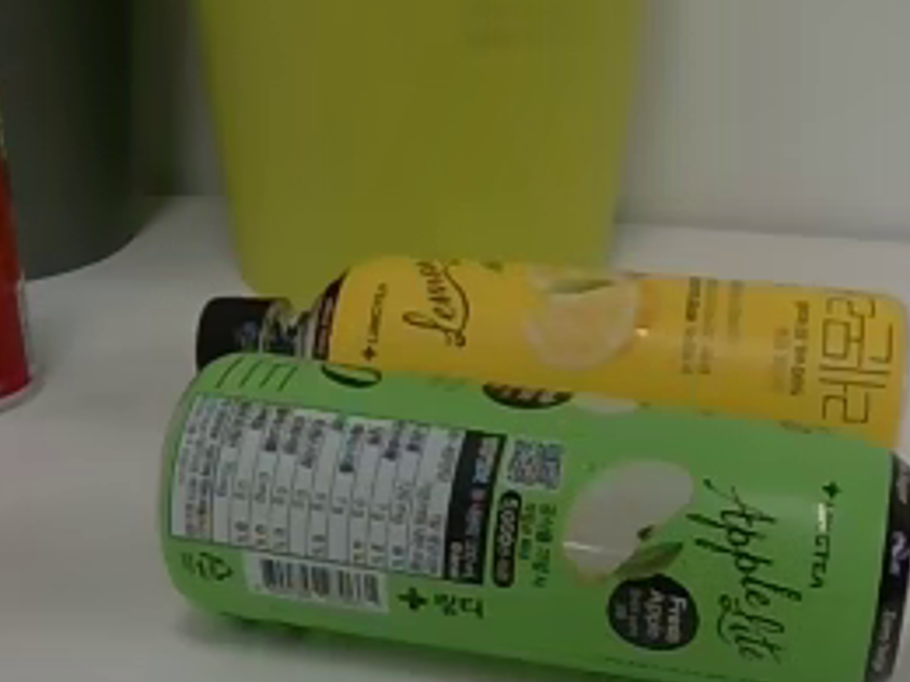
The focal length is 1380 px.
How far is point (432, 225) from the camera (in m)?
0.513
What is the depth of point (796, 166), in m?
0.677
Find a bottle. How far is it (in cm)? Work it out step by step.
Location: (432, 512)
Endpoints: (602, 673), (642, 410)
Apparent size = sqrt((642 - 602)^2 + (673 - 410)^2) = 266 px
Real size: about 5.9 cm
Distance = focal length * real size / apparent size = 1380 * 5.9 / 266 = 30.6 cm
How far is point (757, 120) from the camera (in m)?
0.667
